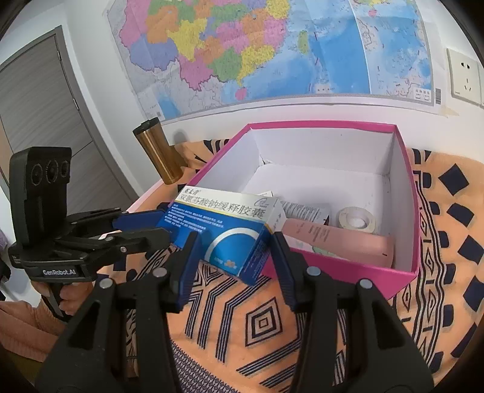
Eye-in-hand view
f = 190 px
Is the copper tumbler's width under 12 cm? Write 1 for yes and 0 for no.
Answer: 1
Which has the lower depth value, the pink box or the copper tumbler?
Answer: the pink box
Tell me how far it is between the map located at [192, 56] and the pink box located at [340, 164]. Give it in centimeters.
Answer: approx. 42.0 cm
